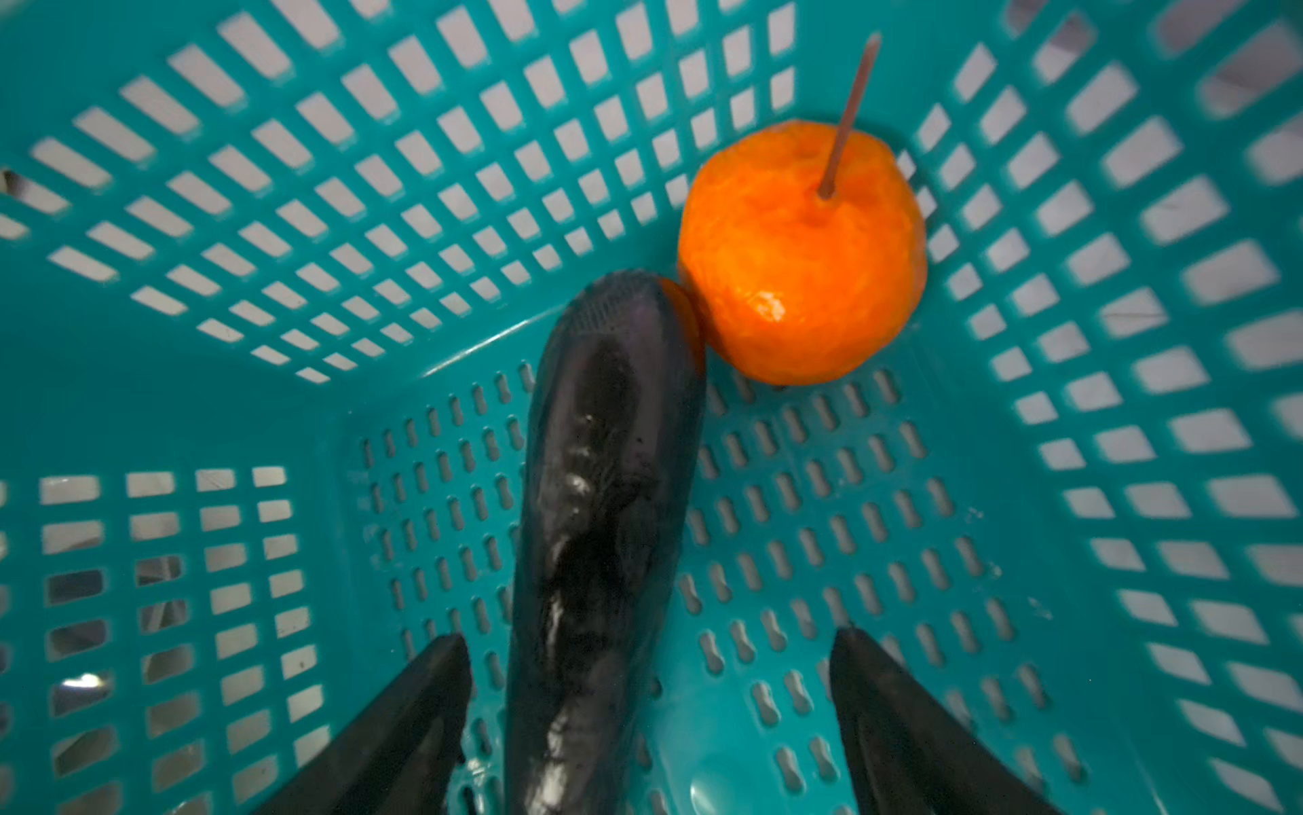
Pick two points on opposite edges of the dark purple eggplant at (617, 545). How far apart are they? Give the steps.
Real size ≈ 3.6 cm
Endpoints: (518, 536), (678, 552)
Size in pixels = √((678 − 518)² + (552 − 536)²) = 161 px
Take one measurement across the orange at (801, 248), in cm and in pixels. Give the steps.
Real size ≈ 5.8 cm
Endpoints: (772, 126), (834, 379)
Size in pixels = √((834 − 772)² + (379 − 126)²) = 260 px
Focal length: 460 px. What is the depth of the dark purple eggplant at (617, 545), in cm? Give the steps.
Depth = focal length × real size ÷ size in pixels = 460 × 3.6 ÷ 161 = 10.3 cm
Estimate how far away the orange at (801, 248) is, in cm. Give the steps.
Depth = focal length × real size ÷ size in pixels = 460 × 5.8 ÷ 260 = 10.3 cm
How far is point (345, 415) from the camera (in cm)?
15.6
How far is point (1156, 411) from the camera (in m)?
0.087
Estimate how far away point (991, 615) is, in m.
0.115
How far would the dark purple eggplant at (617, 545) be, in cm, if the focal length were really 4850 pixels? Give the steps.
Depth = focal length × real size ÷ size in pixels = 4850 × 3.6 ÷ 161 = 108.4 cm
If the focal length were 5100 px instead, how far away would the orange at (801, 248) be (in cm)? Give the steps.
Depth = focal length × real size ÷ size in pixels = 5100 × 5.8 ÷ 260 = 113.8 cm
